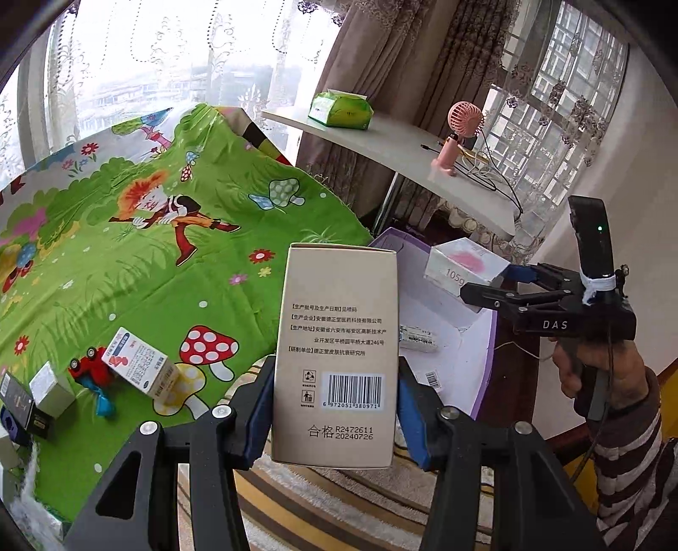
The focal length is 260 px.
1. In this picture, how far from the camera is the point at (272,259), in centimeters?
34.4
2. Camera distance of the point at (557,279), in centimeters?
18.9
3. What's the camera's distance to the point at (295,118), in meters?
0.538
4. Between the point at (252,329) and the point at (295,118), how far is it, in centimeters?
53.9
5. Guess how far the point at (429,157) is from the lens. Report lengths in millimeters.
581
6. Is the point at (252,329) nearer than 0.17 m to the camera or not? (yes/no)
No
